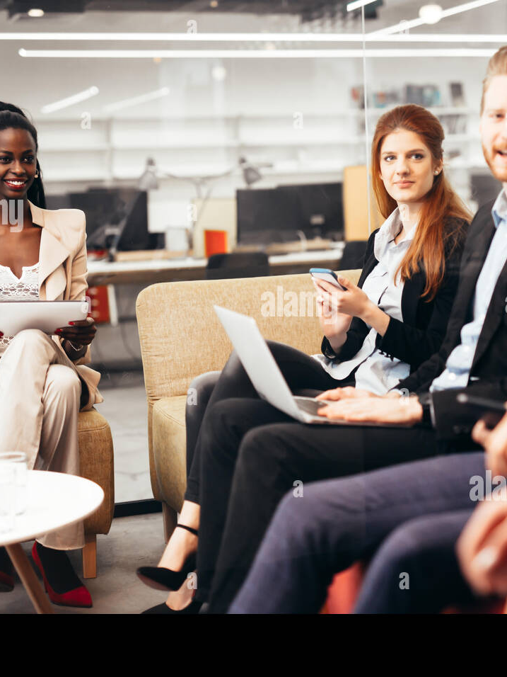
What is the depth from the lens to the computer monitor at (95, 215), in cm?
372.9
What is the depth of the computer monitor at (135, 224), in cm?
379.9
